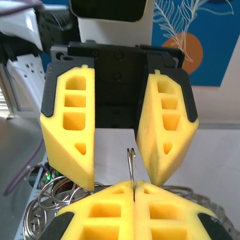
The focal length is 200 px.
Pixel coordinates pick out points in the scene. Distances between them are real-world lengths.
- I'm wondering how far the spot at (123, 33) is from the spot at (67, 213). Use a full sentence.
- The Euclidean distance from the spot at (67, 213) to the spot at (123, 33) measures 12.0 centimetres.
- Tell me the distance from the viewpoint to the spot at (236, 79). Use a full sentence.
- Measured from the camera, the spot at (236, 79) is 72.9 centimetres away.
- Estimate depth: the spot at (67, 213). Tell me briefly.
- The spot at (67, 213) is at a depth of 6.4 centimetres.
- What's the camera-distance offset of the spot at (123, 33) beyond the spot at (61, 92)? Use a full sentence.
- The depth offset of the spot at (123, 33) relative to the spot at (61, 92) is 3.7 centimetres.
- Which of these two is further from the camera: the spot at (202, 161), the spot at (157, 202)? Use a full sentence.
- Out of the spot at (202, 161) and the spot at (157, 202), the one further from the camera is the spot at (202, 161).
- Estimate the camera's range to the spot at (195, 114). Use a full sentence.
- The distance from the camera to the spot at (195, 114) is 10.5 centimetres.
